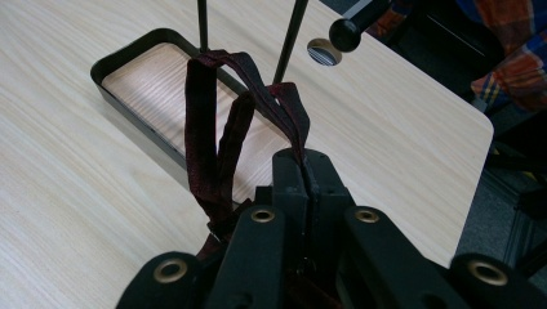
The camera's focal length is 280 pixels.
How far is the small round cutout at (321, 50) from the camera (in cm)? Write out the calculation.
Actual size ≈ 4.8 cm
Opposite edges: (311, 41), (336, 64)
Size in pixels = √((336 − 311)² + (64 − 41)²) = 34 px
Depth = focal length × actual size ÷ size in pixels = 280 × 4.8 ÷ 34 = 39.5 cm
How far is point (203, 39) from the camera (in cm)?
27.4
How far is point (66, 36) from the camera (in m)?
0.30
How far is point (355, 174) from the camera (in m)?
0.30
